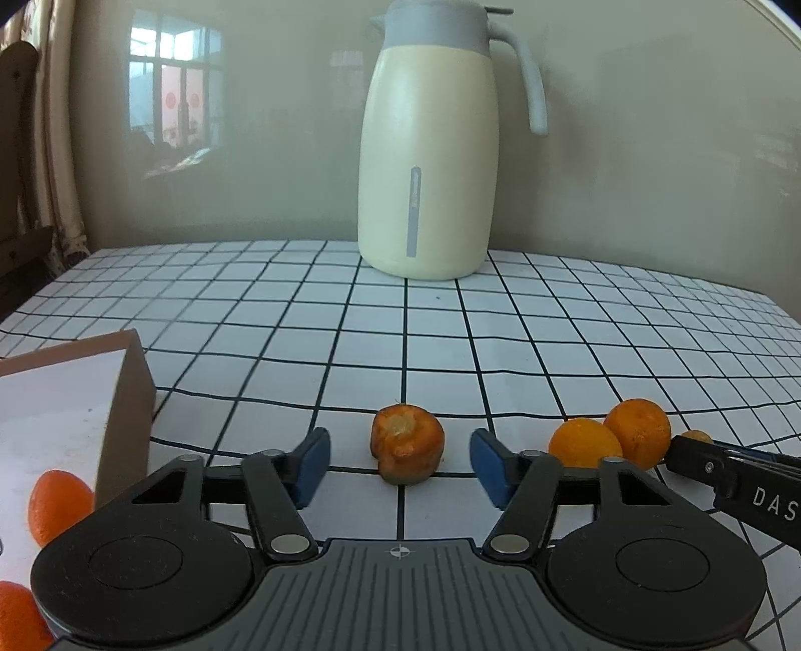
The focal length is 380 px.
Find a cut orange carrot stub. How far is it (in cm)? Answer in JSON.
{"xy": [407, 443], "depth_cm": 15.7}
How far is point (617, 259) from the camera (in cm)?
46.4
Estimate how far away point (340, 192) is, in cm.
43.3
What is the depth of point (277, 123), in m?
0.385
